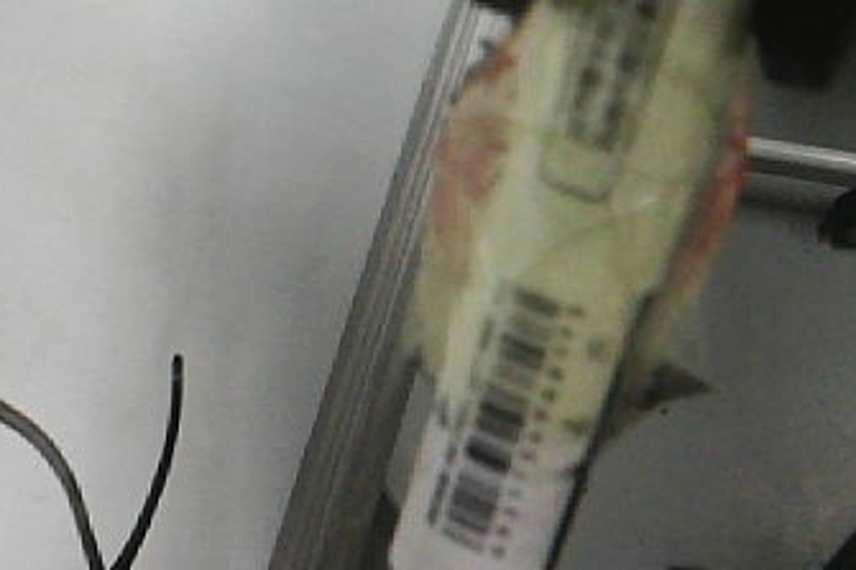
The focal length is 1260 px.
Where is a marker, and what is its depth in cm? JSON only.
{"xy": [594, 139], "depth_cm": 9.5}
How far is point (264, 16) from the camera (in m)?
0.261
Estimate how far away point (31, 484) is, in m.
0.224
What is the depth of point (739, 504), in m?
1.074
